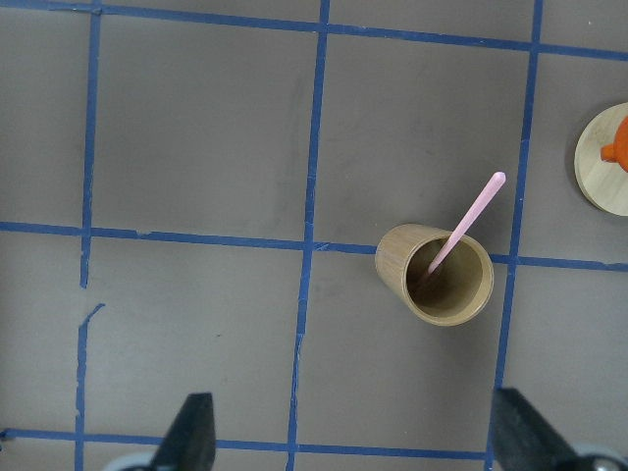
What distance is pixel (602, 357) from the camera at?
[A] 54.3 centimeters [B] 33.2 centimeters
A
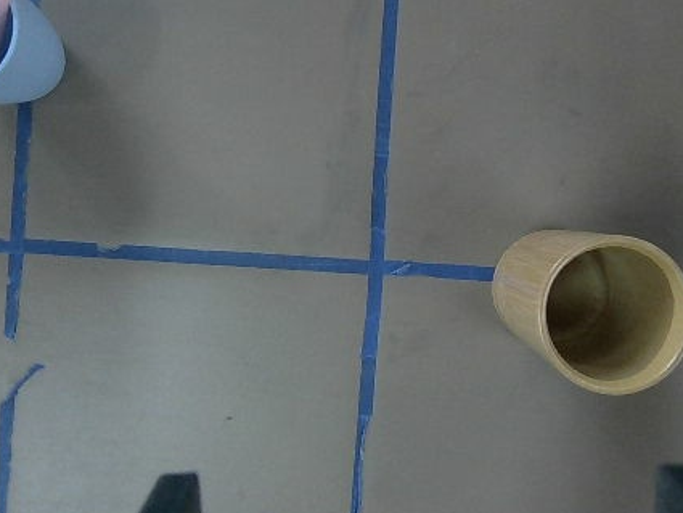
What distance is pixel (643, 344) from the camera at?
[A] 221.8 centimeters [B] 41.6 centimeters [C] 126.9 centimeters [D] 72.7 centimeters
B
